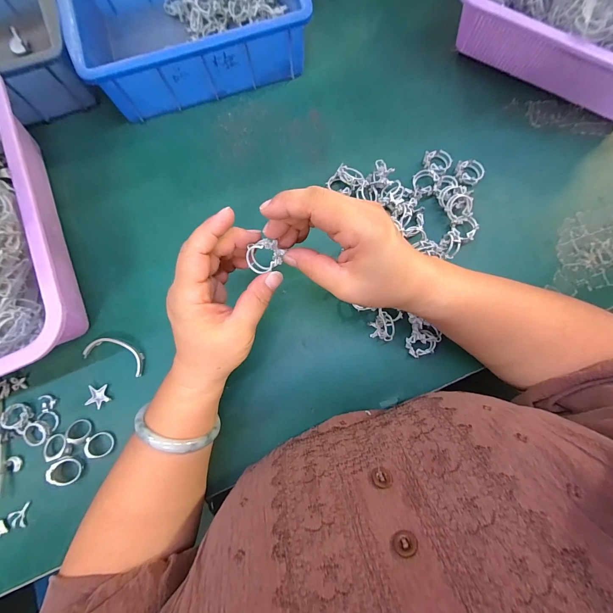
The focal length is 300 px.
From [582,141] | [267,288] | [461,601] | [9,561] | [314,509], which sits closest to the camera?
[461,601]

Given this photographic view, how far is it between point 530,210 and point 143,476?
1.482 feet

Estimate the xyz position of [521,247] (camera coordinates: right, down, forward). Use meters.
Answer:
(0.232, -0.063, 0.327)

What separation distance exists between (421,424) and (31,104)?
520mm

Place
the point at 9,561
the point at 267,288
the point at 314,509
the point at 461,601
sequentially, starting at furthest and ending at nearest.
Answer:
the point at 9,561
the point at 267,288
the point at 314,509
the point at 461,601

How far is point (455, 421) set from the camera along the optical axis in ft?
0.698

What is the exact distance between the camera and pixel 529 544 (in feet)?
0.487

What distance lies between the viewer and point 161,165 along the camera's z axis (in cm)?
35.8

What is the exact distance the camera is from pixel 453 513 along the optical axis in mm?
168

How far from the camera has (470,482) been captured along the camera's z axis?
0.177 meters

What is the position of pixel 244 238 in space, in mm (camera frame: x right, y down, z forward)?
(-47, -53, 233)

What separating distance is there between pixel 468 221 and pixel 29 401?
0.495 meters

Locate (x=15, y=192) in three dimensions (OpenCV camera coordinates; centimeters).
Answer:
(-25.2, -9.9, 26.2)

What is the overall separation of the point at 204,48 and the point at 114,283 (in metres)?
0.262

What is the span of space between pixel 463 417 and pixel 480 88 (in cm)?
38.2

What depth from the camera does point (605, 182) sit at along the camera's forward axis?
0.335 meters

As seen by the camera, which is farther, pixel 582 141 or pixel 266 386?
pixel 582 141

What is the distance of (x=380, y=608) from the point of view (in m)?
0.145

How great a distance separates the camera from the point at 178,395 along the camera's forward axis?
23.4 centimetres

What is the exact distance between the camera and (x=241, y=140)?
1.184 ft

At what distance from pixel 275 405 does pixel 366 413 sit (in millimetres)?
90

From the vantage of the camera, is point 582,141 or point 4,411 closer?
point 4,411

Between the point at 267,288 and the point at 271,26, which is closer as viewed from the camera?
the point at 267,288
